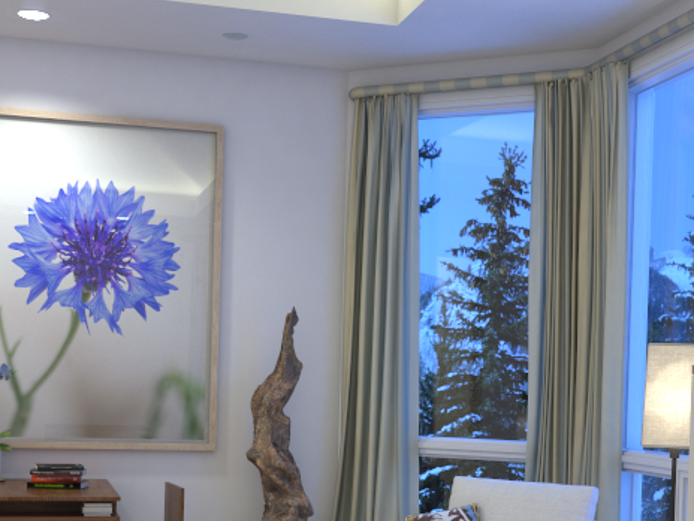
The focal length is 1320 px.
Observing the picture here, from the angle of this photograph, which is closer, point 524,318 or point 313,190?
point 524,318

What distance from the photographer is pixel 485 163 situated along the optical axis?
5980 mm

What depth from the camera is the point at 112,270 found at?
595 cm

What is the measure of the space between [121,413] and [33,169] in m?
1.12

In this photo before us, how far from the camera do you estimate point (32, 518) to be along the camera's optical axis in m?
4.91

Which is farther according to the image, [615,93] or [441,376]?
[441,376]

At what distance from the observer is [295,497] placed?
5.78 metres

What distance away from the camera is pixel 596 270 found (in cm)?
542

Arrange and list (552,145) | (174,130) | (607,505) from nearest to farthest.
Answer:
(607,505), (552,145), (174,130)

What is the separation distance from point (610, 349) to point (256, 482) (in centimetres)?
180

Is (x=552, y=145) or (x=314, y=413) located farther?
(x=314, y=413)

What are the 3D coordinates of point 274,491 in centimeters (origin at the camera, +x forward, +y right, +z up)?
(584, -32, -102)

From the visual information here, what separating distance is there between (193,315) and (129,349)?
32cm

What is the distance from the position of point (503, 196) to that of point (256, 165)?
1138 millimetres

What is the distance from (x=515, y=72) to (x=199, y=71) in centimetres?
142

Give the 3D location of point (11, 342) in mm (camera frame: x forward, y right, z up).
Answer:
(5827, -1452, -358)

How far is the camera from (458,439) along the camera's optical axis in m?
5.87

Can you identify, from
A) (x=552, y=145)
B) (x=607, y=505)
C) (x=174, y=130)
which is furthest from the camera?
(x=174, y=130)

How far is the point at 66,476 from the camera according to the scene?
5292mm

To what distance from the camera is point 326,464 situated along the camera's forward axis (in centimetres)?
611

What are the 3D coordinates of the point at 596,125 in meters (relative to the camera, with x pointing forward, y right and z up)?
(5.46, 1.02, 0.55)

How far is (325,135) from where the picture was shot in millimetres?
6239

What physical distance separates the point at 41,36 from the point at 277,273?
1.43 m
